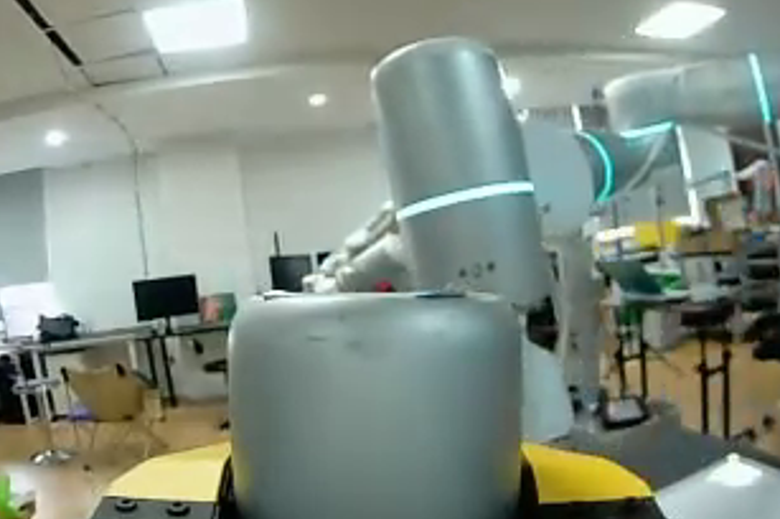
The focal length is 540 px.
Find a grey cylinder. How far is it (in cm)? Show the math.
Position in the image: (453, 143)
Endpoints: (393, 191), (524, 162)
Size in pixels = √((524 - 393)² + (191 - 162)²) = 134 px
Physical size ≈ 9.0 cm
Distance from the camera = focal length · physical size / size in pixels = 540 · 9.0 / 134 = 36.3 cm
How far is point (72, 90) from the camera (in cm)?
339.6
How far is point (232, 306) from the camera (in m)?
4.700
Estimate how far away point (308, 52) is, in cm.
375.4
